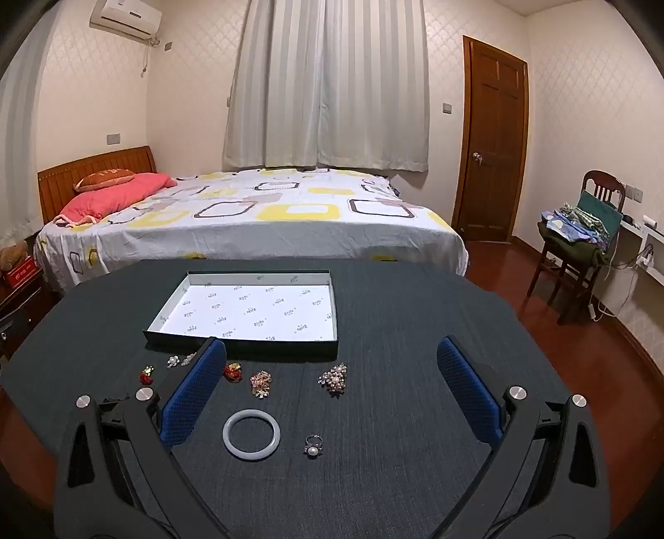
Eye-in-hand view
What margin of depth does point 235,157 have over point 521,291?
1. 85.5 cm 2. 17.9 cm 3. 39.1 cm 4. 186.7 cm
3. 39.1 cm

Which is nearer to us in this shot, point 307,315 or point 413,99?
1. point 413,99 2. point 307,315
2. point 307,315

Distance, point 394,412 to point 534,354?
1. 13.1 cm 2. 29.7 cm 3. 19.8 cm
2. 29.7 cm

